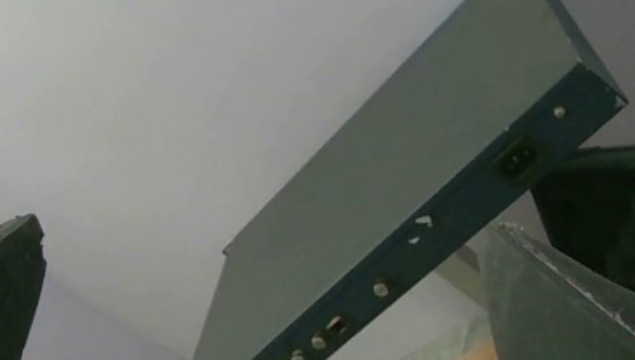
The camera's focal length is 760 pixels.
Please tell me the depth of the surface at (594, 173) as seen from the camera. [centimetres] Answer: 55.2 centimetres.
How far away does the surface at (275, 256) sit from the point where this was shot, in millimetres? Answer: 701 millimetres.
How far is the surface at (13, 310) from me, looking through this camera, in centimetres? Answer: 13.5 centimetres.
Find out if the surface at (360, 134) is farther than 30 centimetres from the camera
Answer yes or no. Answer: Yes.
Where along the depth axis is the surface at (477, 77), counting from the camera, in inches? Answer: 22.2 inches.
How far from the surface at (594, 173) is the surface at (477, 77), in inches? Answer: 4.3 inches.
